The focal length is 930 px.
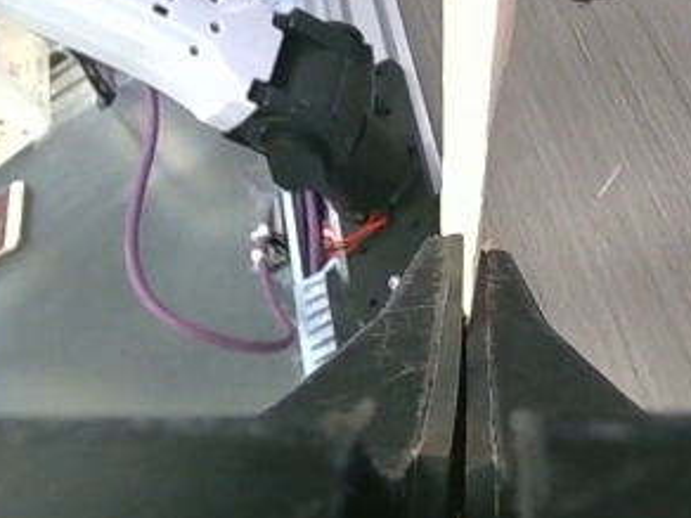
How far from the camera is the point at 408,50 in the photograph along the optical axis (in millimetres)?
680

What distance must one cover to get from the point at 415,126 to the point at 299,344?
166mm

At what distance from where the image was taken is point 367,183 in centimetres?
58.9

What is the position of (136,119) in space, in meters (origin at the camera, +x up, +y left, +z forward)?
(0.126, 0.183, 0.849)

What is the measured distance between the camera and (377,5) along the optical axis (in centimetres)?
71.6

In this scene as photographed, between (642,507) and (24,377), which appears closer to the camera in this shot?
(642,507)

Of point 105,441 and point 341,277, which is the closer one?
point 105,441

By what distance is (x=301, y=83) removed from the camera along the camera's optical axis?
526 millimetres

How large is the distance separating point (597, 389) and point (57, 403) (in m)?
0.70

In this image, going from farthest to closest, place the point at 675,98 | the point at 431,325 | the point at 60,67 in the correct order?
1. the point at 60,67
2. the point at 675,98
3. the point at 431,325

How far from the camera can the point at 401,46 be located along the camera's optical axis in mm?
686

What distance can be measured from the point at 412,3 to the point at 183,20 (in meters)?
0.26

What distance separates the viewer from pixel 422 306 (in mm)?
114

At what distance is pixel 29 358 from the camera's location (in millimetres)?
789

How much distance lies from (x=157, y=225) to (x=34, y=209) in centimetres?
16.8

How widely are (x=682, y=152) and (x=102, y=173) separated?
20.39 inches

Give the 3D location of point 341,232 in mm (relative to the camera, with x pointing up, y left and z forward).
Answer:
(19, 1, 638)

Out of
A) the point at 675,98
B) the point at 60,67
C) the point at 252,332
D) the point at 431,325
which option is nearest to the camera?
the point at 431,325

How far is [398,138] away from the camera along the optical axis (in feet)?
2.05

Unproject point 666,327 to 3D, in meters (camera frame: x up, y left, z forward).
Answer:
(-0.037, -0.172, 0.486)

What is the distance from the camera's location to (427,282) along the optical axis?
123 mm

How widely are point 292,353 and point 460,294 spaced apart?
0.52 metres

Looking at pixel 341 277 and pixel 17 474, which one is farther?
pixel 341 277
